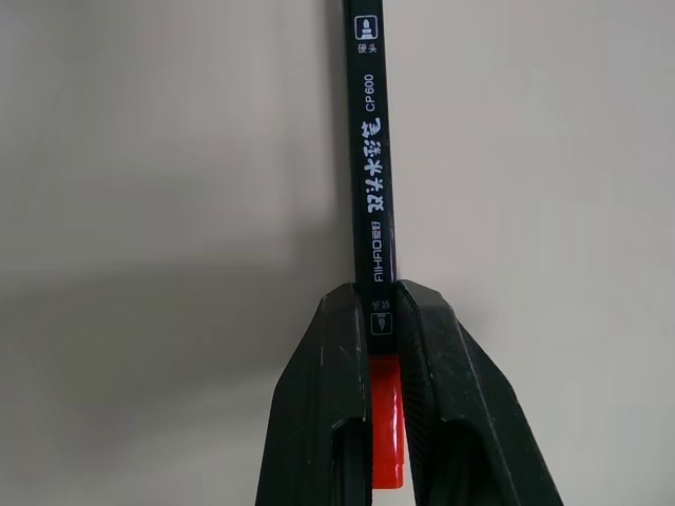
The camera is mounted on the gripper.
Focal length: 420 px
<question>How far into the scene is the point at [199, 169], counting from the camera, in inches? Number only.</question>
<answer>4</answer>
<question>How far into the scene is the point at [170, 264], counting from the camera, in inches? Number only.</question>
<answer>4</answer>
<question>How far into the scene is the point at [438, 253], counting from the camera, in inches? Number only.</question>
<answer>4</answer>
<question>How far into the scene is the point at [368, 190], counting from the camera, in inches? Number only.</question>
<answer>4</answer>
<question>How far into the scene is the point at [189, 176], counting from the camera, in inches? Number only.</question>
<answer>4</answer>
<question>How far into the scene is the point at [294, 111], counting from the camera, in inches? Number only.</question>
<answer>4</answer>
